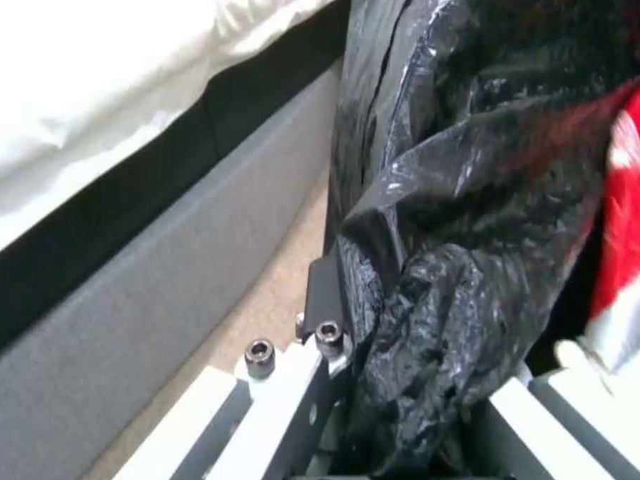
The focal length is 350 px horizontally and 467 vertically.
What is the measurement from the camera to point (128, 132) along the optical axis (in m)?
0.40

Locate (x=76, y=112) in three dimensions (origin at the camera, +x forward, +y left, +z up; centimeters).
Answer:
(34.3, 23.6, 9.2)

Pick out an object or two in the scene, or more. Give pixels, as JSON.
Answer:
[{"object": "crinkly black bag", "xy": [440, 221]}]

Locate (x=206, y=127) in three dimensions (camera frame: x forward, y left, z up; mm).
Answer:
(556, 179, 133)

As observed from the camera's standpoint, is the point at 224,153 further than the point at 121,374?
Yes

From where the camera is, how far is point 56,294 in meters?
0.40

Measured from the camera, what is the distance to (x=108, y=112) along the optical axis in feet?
1.22

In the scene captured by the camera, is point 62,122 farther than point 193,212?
No

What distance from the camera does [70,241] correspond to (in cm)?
39.8

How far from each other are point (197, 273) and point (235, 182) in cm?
13.3

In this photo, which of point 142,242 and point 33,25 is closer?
point 33,25

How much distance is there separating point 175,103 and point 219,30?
104 mm

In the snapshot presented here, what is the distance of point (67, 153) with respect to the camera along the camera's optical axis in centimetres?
34.7

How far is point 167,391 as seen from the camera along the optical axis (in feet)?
1.72

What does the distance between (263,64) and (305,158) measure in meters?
0.20

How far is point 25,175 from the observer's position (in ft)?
1.04

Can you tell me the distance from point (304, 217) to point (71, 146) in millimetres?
504

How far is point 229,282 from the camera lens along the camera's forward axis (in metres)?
0.61
